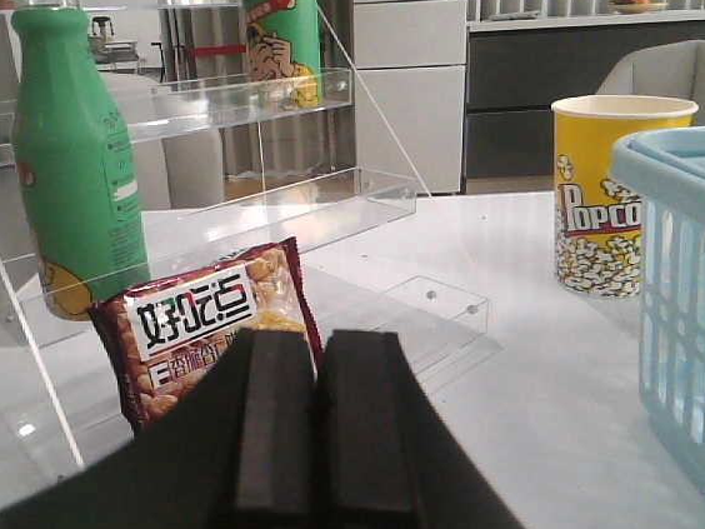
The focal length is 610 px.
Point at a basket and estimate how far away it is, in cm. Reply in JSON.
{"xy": [669, 165], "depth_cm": 32.2}
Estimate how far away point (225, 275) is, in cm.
38.1
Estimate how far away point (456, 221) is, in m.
0.825
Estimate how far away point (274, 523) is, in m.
0.071
